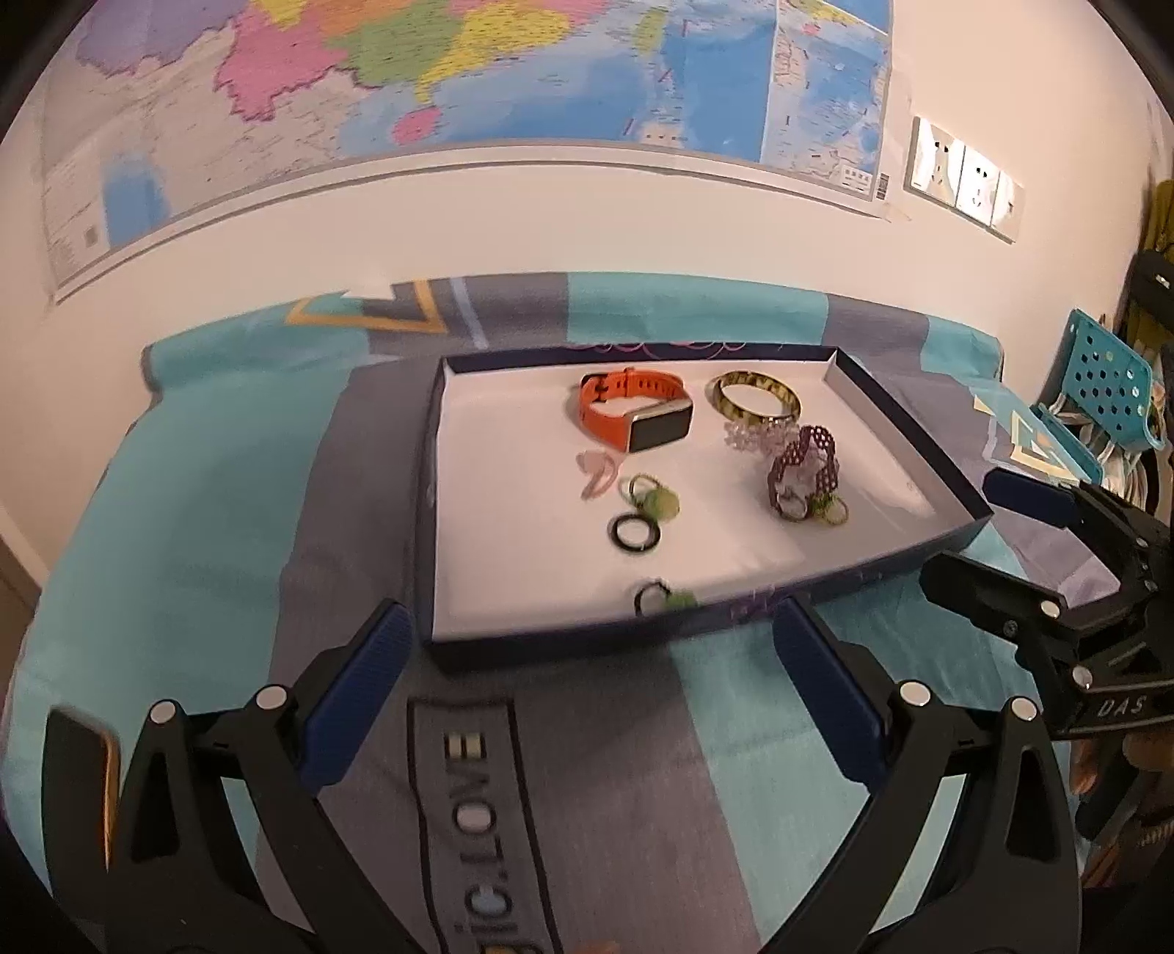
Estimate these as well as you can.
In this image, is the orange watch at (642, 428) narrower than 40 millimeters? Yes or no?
No
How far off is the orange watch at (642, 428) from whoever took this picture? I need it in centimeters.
Relative to the camera, the orange watch at (642, 428) sits at a depth of 23.5 centimeters.
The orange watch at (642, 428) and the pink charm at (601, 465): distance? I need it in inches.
The orange watch at (642, 428) and the pink charm at (601, 465) are 1.1 inches apart.
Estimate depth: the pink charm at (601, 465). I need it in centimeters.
Relative to the camera, the pink charm at (601, 465) sits at a depth of 23.4 centimeters.
